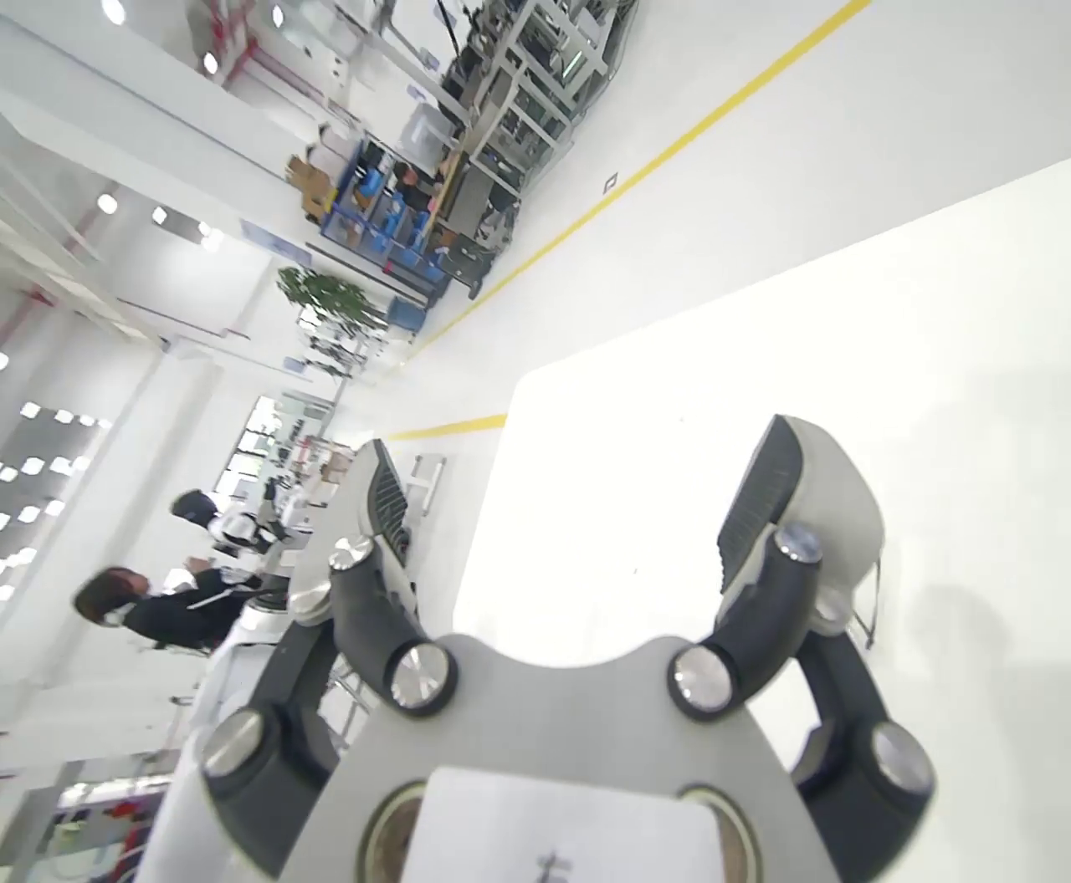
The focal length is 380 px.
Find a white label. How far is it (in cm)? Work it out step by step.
Position in the image: (481, 826)
Opposite edges: (417, 825), (716, 825)
Apparent span = 716 − 417 = 299 px
Physical span ≈ 3.4 cm
Distance from the camera = focal length × physical span ÷ apparent span = 380 × 3.4 ÷ 299 = 4.3 cm
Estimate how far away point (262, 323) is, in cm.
569.3
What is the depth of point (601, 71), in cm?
297.8
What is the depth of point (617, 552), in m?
0.510
